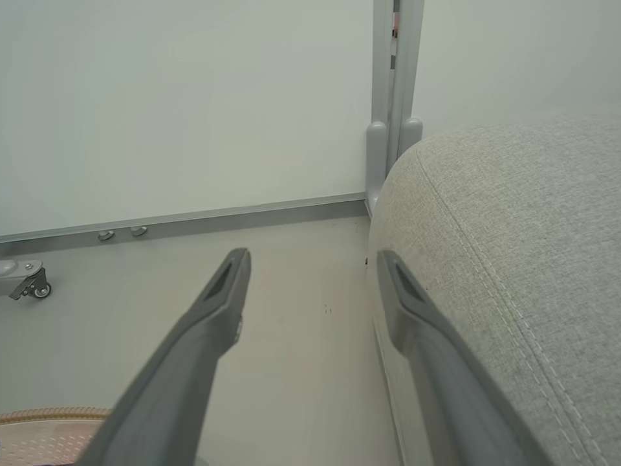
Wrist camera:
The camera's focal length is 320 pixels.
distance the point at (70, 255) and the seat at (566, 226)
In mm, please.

900 mm

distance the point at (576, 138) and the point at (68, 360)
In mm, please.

737 mm

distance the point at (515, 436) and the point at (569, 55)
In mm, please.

692 mm

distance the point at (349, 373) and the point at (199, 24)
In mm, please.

565 mm

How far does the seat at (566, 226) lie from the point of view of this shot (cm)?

18.6 cm

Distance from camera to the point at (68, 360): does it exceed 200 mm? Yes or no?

Yes

